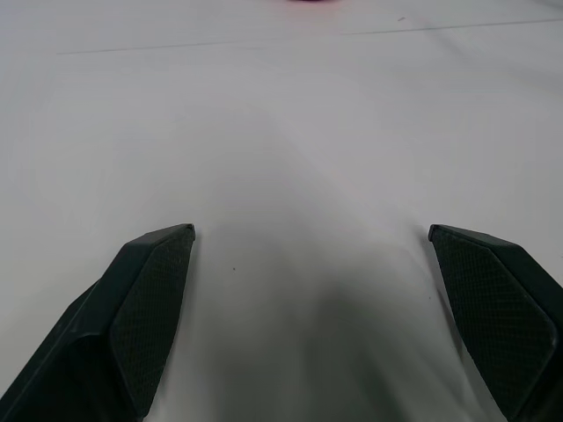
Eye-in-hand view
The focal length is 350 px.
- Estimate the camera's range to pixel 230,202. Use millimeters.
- 123 mm or so.
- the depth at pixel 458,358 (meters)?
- 0.089 m from the camera.
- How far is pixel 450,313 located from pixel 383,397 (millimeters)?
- Roughly 30 mm.
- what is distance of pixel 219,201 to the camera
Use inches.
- Maybe 4.8 in.
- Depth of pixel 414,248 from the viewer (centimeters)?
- Looks like 11.1 cm.
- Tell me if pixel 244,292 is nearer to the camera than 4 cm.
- no
